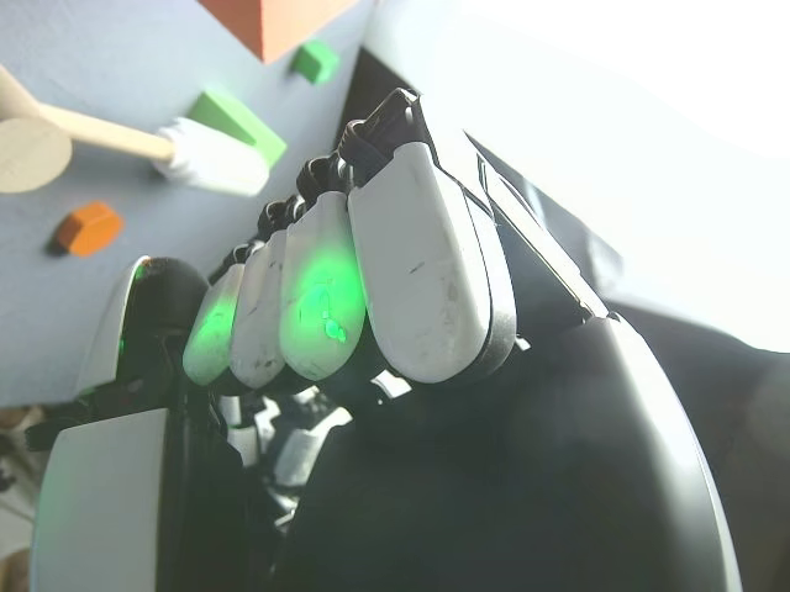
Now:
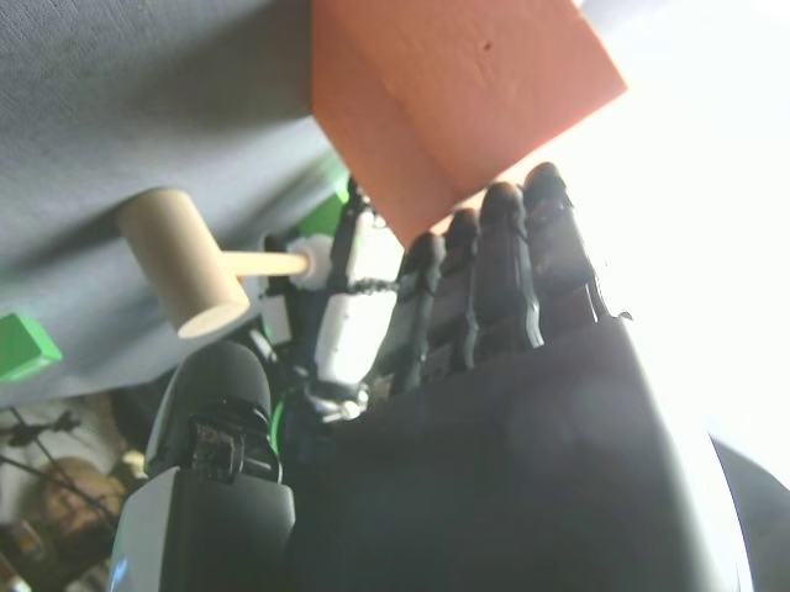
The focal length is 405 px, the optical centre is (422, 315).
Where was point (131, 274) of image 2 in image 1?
out of view
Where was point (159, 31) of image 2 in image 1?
out of view
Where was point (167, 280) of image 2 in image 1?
out of view
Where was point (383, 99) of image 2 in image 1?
out of view
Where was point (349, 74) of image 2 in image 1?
out of view
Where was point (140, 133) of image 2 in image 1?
out of view
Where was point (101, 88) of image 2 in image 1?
out of view
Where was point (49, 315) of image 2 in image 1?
out of view
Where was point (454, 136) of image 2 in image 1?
out of view
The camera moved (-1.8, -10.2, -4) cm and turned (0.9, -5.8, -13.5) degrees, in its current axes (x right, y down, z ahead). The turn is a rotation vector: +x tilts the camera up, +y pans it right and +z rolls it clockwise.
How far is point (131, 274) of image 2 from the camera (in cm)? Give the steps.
Same point in image 1: out of view, so can't triangulate
Estimated depth ≈ 29.2 cm
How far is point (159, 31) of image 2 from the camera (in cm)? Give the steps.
Same point in image 1: out of view, so can't triangulate
Estimated depth ≈ 13.7 cm
